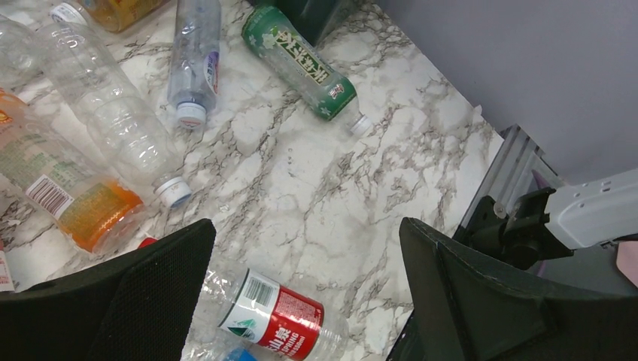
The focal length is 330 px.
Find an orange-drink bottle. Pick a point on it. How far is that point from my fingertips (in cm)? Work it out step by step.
Where the fingertips would meet: pixel (306, 225), depth ≈ 14.9 cm
Orange-drink bottle: pixel (94, 207), depth ≈ 27.9 cm
Ahead = object depth − fingertip depth = 27.9 − 14.9 = 13.0 cm
Right of the fingertips ≈ -18.9 cm
Down from the fingertips ≈ 0.1 cm
Straight-line distance = √(ahead² + right² + down²) = √(13.0² + (-18.9)² + 0.1²) = 22.9 cm
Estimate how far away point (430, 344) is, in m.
0.11
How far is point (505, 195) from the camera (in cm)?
60.1
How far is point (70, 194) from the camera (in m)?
0.28
